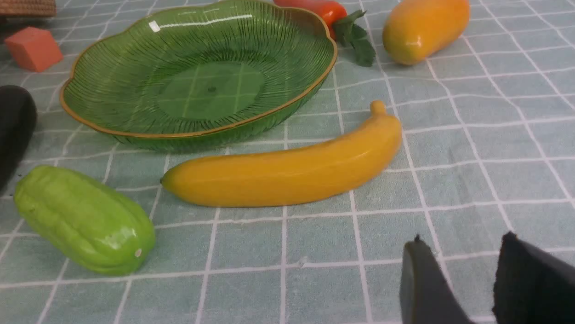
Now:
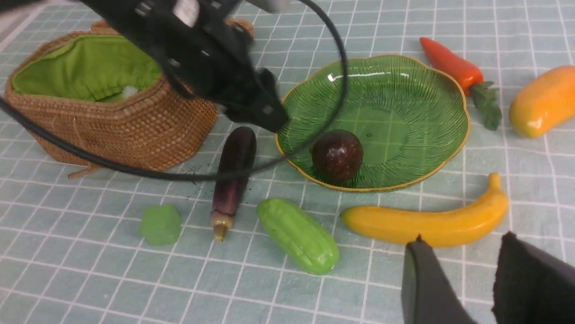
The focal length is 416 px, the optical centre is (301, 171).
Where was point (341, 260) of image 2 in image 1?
[163, 248]
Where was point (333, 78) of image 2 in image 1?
[158, 28]
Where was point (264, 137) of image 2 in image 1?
[58, 112]
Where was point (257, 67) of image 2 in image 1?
[62, 41]
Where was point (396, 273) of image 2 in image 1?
[255, 248]
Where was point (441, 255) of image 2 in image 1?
[320, 210]
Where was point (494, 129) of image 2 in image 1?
[369, 65]
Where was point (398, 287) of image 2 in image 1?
[259, 267]
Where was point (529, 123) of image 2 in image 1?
[408, 43]
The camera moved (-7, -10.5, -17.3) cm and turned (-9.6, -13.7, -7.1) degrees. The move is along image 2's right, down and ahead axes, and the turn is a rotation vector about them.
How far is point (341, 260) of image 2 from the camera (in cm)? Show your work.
Same point in image 1: (163, 248)
Lens distortion: small
Without the rotation = (163, 248) rotated by (9.6, 13.7, 7.1) degrees = (265, 165)
Shift in y = 165 − 260 = -95 px
Pixels from centre = 165 − 171 = -6 px
Depth = (focal length × move down − pixels from centre × move ahead) ÷ shift = (416 × (-10.5) − (-6) × (-17.3)) ÷ (-95) = (-4368 − 103.8) ÷ (-95) = -4471.8 ÷ (-95) = 47.1 cm
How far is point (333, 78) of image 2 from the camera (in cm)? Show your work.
Same point in image 1: (158, 28)
Lens distortion: small
Without the rotation = (158, 28) rotated by (9.6, 13.7, 7.1) degrees = (279, -58)
Shift in y = -58 − 78 = -136 px
Pixels from centre = -58 − 171 = -229 px
Depth = (focal length × move down − pixels from centre × move ahead) ÷ shift = (416 × (-10.5) − (-229) × (-17.3)) ÷ (-136) = (-4368 − 3961.7) ÷ (-136) = -8329.7 ÷ (-136) = 61.2 cm
